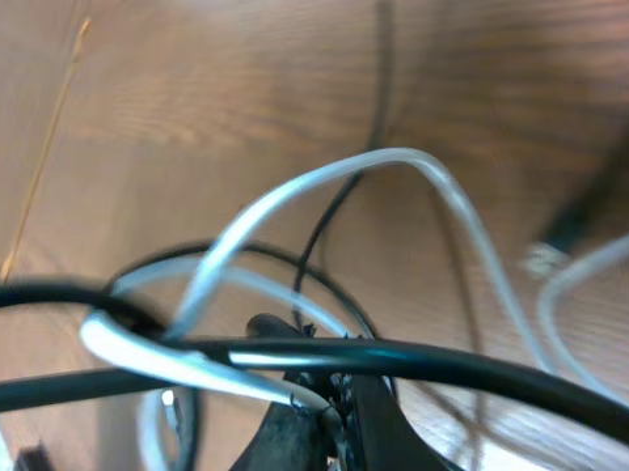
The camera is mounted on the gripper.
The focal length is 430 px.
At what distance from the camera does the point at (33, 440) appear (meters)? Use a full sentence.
The camera is separated from the point at (33, 440) by 0.526 m.
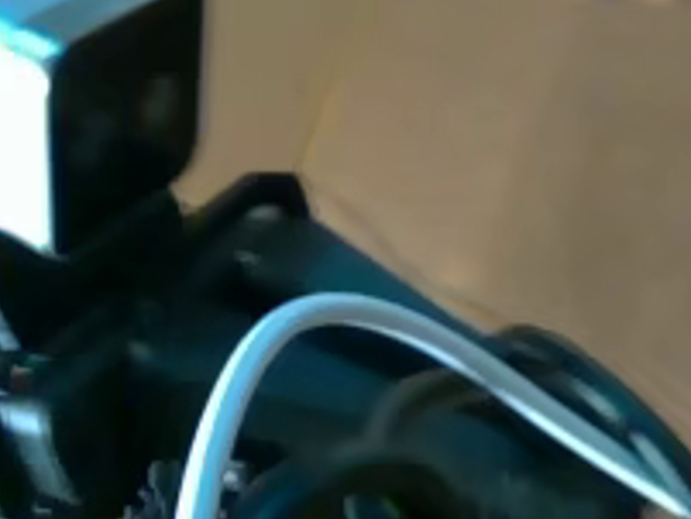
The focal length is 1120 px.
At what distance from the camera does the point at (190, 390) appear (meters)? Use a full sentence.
The camera is separated from the point at (190, 390) by 0.187 m.
